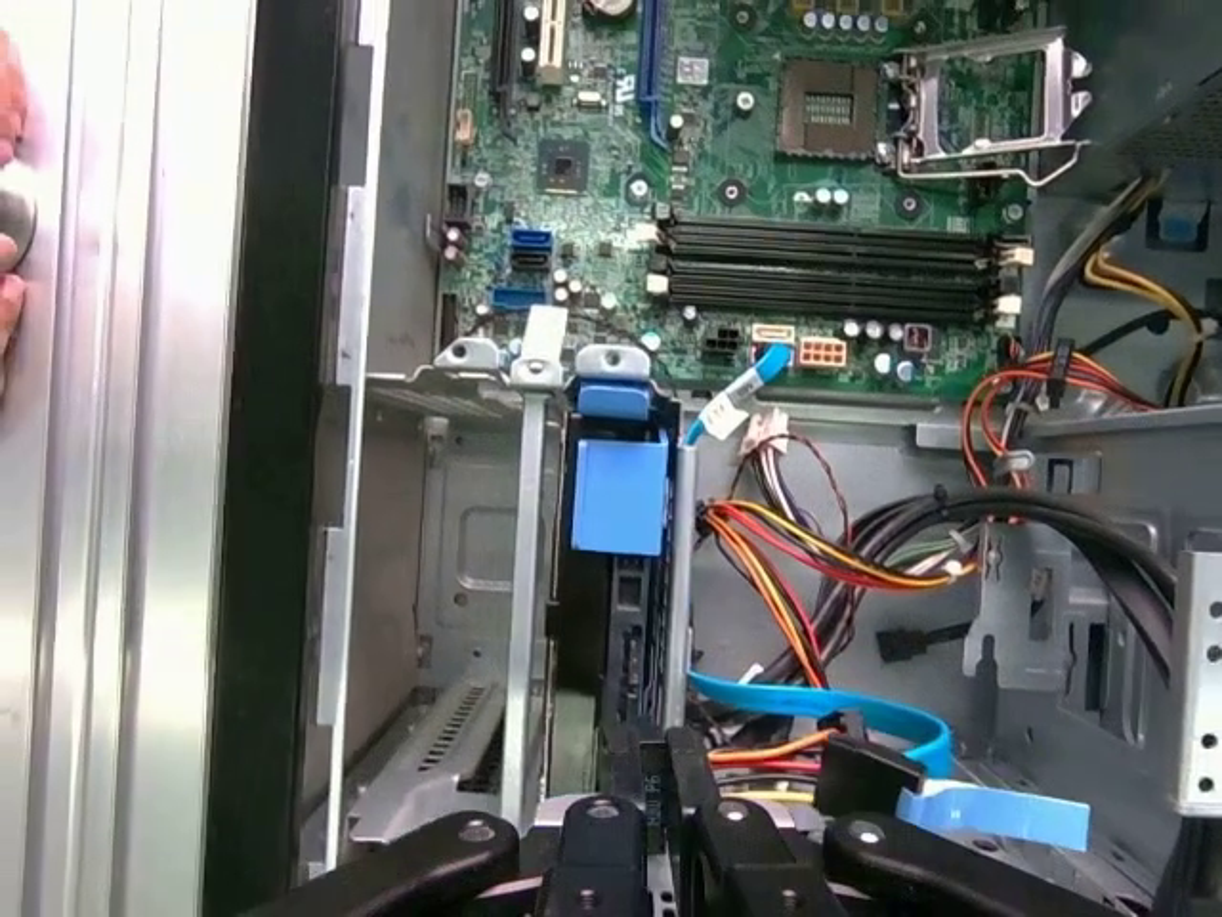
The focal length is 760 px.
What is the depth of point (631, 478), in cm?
17.7
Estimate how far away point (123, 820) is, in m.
0.34
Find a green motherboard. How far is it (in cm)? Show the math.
Pixel: (760, 119)
Edge pixels: (449, 199), (1026, 199)
Size in pixels = 1026 − 449 = 577 px
Real size ≈ 24.2 cm
Depth = focal length × real size / size in pixels = 760 × 24.2 / 577 = 31.9 cm
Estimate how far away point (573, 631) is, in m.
0.18
